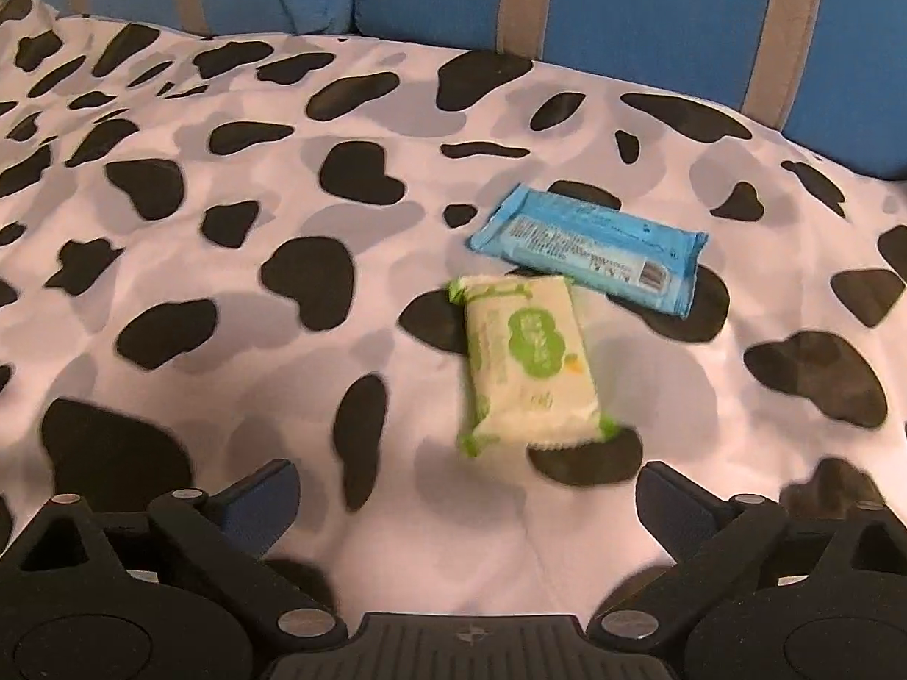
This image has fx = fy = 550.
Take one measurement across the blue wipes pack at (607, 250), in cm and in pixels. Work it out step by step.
Real span ≈ 12.5 cm
Edges: (491, 216), (695, 276)
Span in the image = sqrt((695 - 491)^2 + (276 - 216)^2) = 213 px
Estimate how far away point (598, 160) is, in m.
0.371
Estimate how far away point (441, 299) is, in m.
0.290
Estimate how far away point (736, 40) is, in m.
0.364
